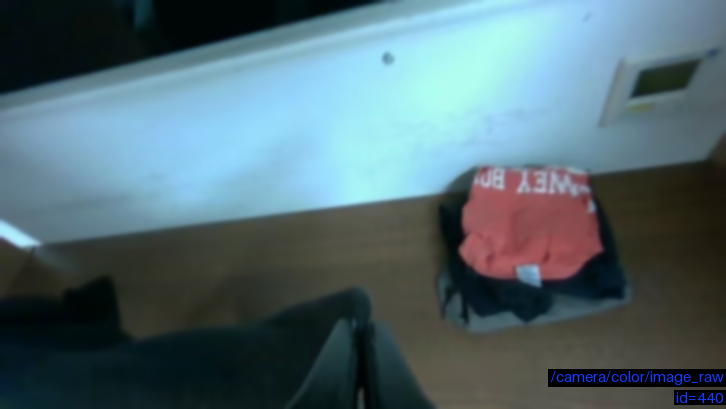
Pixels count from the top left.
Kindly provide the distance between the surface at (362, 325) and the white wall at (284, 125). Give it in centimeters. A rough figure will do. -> About 62 cm
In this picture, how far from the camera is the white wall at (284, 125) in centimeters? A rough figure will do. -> About 67 cm
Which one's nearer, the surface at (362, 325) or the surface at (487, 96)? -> The surface at (362, 325)
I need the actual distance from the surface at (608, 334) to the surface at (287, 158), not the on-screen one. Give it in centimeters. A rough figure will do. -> About 62 cm
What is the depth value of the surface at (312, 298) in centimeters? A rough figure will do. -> About 71 cm
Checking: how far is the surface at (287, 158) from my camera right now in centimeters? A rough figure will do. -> About 73 cm
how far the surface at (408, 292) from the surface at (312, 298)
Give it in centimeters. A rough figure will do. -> About 19 cm
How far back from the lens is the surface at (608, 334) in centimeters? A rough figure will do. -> About 56 cm
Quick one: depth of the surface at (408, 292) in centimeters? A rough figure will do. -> About 67 cm
